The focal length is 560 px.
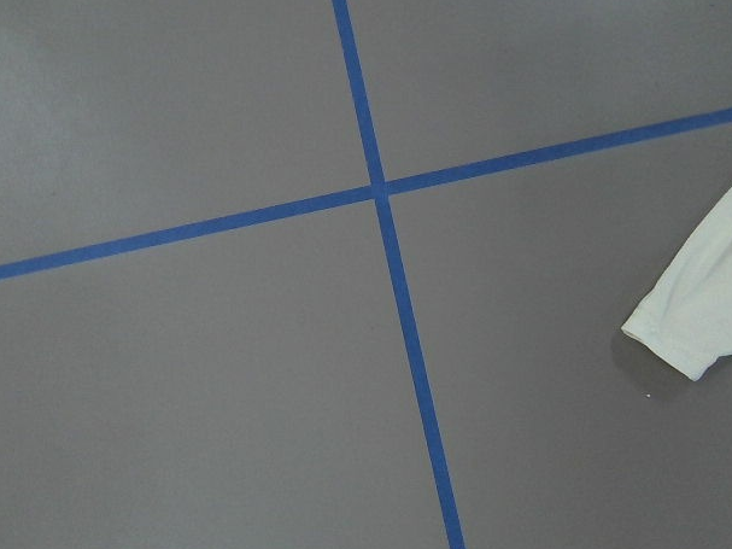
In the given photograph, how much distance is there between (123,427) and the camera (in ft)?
1.27

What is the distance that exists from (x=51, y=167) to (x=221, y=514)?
0.27 metres

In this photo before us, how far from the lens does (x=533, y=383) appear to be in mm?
382

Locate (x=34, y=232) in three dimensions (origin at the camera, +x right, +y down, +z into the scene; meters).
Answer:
(-0.237, -0.030, 0.400)

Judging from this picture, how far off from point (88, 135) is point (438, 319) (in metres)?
0.28

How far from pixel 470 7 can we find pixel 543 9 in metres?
0.05

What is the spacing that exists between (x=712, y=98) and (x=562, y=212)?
5.29 inches

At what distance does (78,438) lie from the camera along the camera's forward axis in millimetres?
387

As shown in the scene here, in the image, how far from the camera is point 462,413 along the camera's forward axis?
38.2cm

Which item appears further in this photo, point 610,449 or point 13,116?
point 13,116

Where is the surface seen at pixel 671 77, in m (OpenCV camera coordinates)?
(0.216, -0.139, 0.397)

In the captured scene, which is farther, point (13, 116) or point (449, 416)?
point (13, 116)

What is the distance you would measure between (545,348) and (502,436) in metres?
0.07

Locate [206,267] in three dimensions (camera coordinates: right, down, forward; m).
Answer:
(-0.112, -0.005, 0.394)

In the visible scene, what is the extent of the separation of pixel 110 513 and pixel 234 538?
8.8 cm

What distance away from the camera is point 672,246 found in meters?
0.39

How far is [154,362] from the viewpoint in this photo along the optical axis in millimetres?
390

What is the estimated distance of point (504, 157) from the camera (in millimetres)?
396

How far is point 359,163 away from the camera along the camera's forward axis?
398 millimetres

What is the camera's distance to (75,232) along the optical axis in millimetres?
399

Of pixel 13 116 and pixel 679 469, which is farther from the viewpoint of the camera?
pixel 13 116
